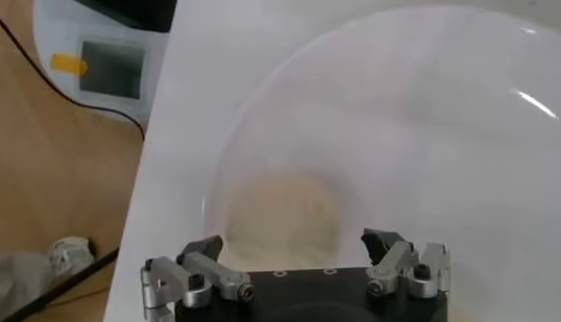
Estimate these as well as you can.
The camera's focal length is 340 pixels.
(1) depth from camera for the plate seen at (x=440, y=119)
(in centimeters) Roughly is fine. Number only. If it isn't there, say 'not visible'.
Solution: 25
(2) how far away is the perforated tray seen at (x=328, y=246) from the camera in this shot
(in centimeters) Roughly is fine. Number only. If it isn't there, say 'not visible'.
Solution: not visible
